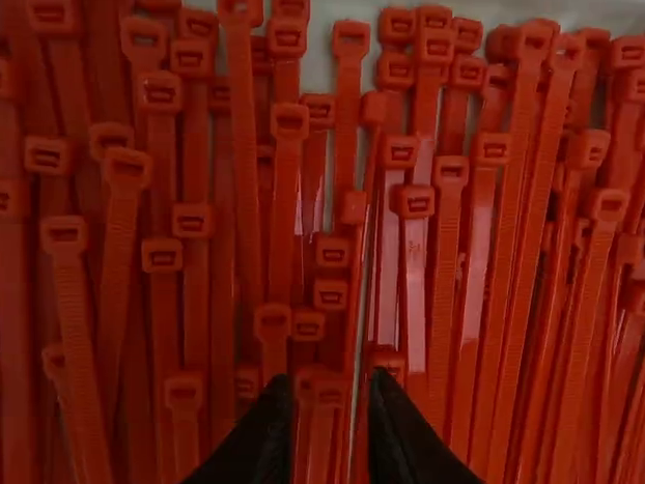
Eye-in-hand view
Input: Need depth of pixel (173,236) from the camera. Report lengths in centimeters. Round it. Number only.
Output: 10
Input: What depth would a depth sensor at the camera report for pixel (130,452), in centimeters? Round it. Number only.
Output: 11
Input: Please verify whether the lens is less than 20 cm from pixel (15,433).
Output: yes
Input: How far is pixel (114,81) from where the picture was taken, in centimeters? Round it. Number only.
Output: 9
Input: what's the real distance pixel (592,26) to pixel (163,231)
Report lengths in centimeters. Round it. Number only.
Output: 13
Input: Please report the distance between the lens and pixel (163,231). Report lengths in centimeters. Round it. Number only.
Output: 10
